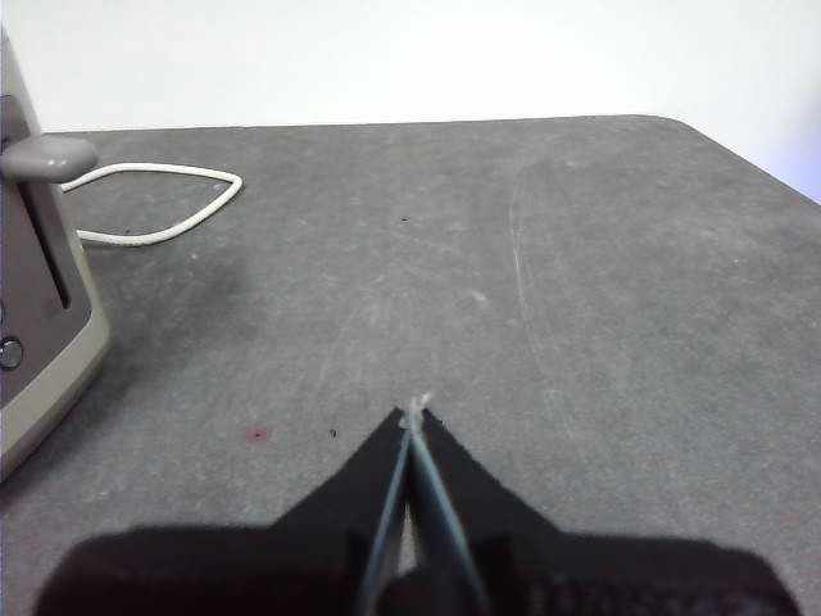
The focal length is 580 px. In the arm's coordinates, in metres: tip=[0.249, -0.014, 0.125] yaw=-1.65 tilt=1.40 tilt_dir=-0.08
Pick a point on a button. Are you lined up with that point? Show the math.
Button: pixel (9, 347)
Where the gripper would land if it went straight down: below the picture
Offset right in the picture ≈ -0.169 m
Offset up in the picture ≈ 0.096 m
Picture right, in the arm's axes = (cos(yaw), sin(yaw)) = (cos(-1.65), sin(-1.65)) = (-0.079, -0.997)
Picture up, in the arm's axes = (-sin(yaw), cos(yaw)) = (0.997, -0.079)
Move = offset right * picture right + offset up * picture up = -0.169 * (-0.079, -0.997) + 0.096 * (0.997, -0.079) = (0.109, 0.161) m
Target = tip + move = (0.249, -0.014) + (0.109, 0.161) = (0.358, 0.147) m
Length of the move = sqrt(0.109^2 + 0.161^2) = 0.194 m
Lined up (within 0.02 m)? 0.194 >= 0.02, so no
